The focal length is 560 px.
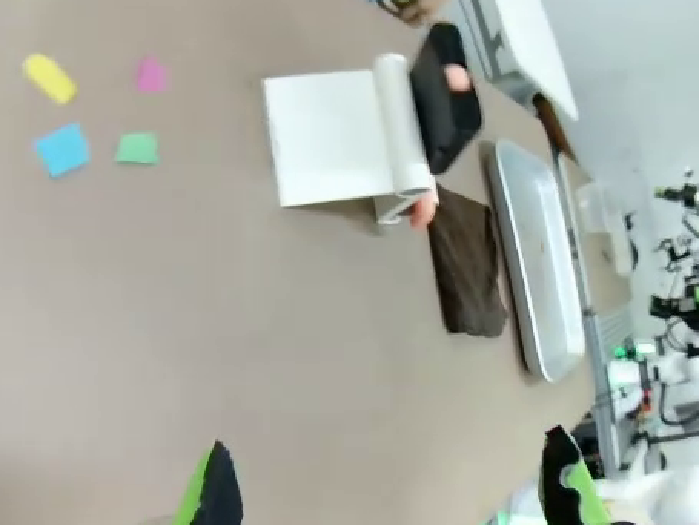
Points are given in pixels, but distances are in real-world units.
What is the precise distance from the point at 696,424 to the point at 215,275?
276.4 cm

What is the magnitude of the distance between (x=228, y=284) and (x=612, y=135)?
3.968 meters

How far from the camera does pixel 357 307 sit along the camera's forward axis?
1.484 feet

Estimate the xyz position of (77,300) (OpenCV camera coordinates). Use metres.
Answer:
(-0.138, 0.019, 0.259)

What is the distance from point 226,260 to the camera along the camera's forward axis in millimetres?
348

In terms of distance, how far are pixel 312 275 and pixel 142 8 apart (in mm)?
228

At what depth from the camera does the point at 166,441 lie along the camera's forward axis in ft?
0.925

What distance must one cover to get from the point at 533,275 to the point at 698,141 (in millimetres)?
3295

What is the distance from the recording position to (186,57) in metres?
0.355

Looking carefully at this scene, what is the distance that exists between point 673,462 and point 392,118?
383.9cm

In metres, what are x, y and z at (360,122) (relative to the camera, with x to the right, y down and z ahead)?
(0.008, -0.107, 0.414)

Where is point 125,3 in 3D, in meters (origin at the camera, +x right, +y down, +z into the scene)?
(-0.146, -0.169, 0.316)

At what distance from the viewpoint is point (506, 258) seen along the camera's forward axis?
75.2 cm

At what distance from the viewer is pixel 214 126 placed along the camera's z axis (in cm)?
36.3

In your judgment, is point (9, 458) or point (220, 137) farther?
point (220, 137)

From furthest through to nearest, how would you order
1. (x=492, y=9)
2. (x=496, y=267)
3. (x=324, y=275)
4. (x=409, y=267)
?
(x=492, y=9)
(x=496, y=267)
(x=409, y=267)
(x=324, y=275)

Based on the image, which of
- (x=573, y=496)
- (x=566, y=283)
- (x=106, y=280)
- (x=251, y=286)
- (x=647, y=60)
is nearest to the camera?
(x=573, y=496)

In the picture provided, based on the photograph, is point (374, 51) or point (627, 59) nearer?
point (374, 51)

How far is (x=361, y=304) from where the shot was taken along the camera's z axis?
1.504ft

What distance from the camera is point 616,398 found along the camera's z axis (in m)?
1.946

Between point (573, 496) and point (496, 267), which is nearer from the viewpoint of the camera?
point (573, 496)

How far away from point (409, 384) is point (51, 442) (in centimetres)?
32.8

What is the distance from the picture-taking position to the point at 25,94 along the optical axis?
0.252 m
